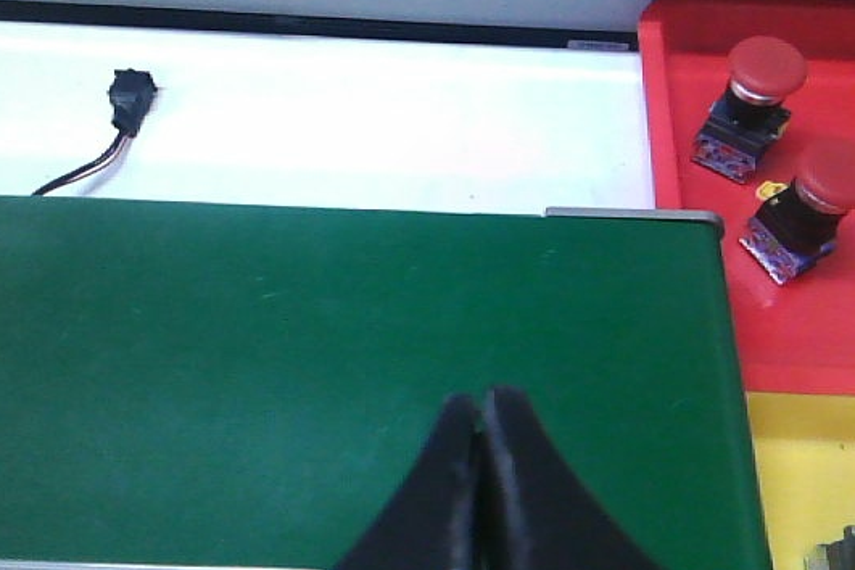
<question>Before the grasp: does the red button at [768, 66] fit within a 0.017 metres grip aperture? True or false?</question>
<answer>False</answer>
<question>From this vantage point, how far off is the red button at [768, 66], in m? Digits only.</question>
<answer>0.385</answer>
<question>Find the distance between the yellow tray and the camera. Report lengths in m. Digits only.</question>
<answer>0.361</answer>
